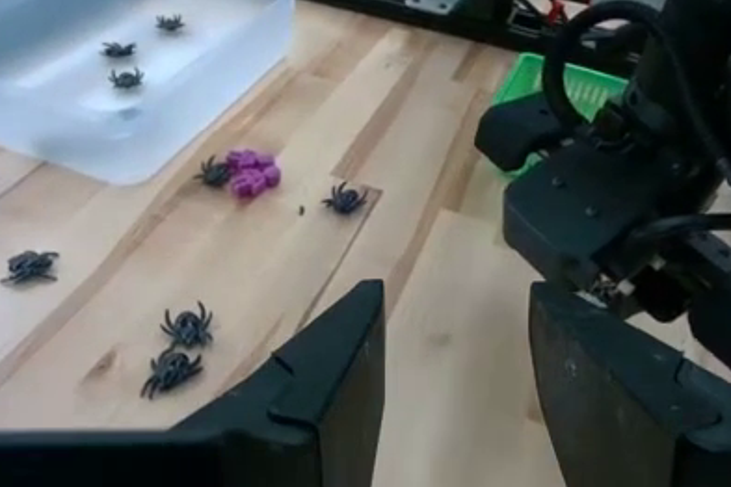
how far do I still have to push forward to be even with the tiny black spider at pixel (345, 199)
In cm, please. roughly 30.3 cm
How far to the left or right of where the gripper is pointing is the tiny black spider at pixel (345, 199)? In cm, please. 5.4 cm to the left
